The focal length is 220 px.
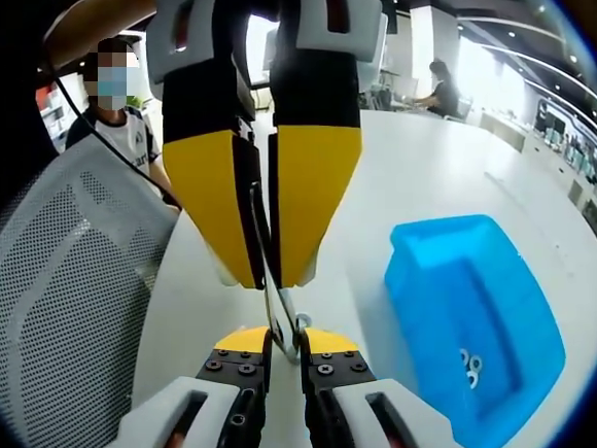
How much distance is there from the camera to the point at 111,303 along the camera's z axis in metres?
0.136

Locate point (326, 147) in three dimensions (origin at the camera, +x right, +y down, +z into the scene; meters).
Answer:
(0.007, -0.018, 0.049)

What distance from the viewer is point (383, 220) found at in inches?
8.90

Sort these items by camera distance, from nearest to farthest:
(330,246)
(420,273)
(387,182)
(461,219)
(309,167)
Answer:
(309,167) < (420,273) < (461,219) < (330,246) < (387,182)

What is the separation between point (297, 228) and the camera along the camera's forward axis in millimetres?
56

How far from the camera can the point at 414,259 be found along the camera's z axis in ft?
0.386

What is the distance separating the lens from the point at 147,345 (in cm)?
12.3

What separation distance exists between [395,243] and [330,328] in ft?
0.243

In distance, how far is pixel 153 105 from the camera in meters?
2.736

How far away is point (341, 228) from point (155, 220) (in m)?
0.213

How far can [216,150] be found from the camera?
4.8cm

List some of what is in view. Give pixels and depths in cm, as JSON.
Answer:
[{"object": "small washer", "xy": [305, 319], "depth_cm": 14.7}]

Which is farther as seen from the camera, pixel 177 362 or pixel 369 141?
pixel 369 141

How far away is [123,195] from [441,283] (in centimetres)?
33.0

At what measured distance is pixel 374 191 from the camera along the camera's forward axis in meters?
0.271

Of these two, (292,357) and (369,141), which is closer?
(292,357)

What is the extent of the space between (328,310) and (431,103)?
2.498 m

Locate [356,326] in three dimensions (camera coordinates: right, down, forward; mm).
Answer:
(43, 73, 140)
